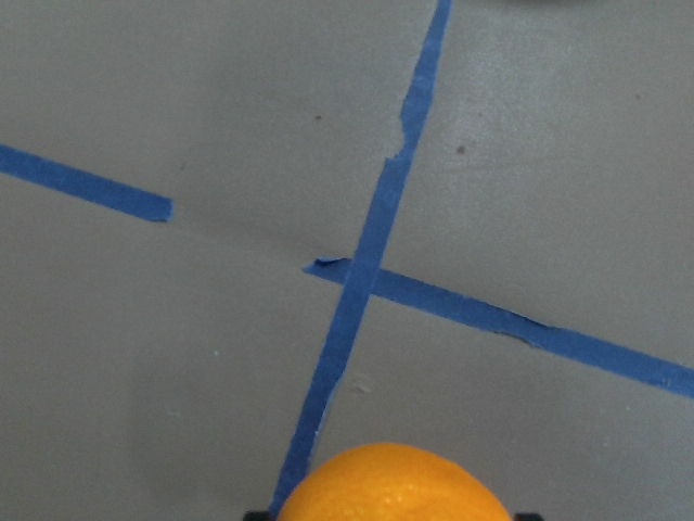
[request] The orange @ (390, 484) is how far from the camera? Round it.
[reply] 5 inches
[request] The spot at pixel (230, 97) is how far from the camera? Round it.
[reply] 7 inches
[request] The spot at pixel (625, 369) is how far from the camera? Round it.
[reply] 7 inches
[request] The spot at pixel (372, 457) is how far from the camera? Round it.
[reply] 6 inches
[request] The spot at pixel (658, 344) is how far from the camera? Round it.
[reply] 7 inches
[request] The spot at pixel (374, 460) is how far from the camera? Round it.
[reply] 6 inches
